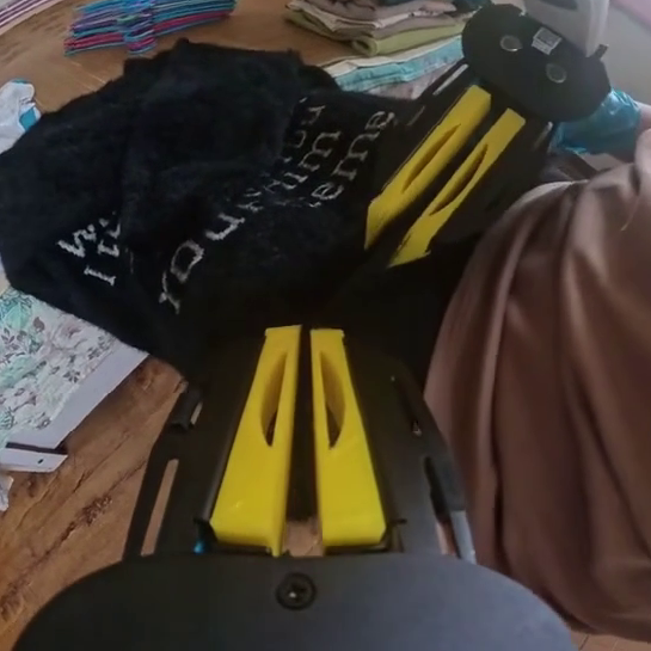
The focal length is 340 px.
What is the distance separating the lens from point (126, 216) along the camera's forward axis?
11.62 inches

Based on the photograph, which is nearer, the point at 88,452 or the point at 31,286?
the point at 31,286

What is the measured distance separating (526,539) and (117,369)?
82.9cm

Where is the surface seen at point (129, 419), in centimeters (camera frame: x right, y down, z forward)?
(-53.9, 26.1, 81.3)

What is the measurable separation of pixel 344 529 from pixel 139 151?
0.442 meters

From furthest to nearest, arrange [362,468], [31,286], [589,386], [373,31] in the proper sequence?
[373,31] → [31,286] → [589,386] → [362,468]

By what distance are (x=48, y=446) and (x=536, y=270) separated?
3.400ft

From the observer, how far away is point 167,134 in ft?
1.190

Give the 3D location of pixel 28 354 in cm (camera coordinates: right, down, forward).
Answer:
(-46.9, 4.5, 40.3)

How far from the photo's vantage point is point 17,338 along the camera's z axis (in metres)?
0.373

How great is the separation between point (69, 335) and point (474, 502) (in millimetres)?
604

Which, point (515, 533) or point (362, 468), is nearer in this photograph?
point (362, 468)

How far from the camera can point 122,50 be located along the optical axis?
0.582m

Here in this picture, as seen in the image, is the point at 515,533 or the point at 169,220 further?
the point at 169,220

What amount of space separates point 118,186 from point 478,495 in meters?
0.482

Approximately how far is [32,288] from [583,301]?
1.809 ft

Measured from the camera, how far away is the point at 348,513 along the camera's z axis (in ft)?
0.211

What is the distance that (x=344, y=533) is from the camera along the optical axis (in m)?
0.061

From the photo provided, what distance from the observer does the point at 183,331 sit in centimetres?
28.6

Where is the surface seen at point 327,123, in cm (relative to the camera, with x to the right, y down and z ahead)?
(0.6, -28.1, 42.2)

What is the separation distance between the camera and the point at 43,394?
483mm

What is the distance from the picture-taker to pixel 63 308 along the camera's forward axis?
1.194 feet

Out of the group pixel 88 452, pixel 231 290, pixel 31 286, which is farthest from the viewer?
pixel 88 452
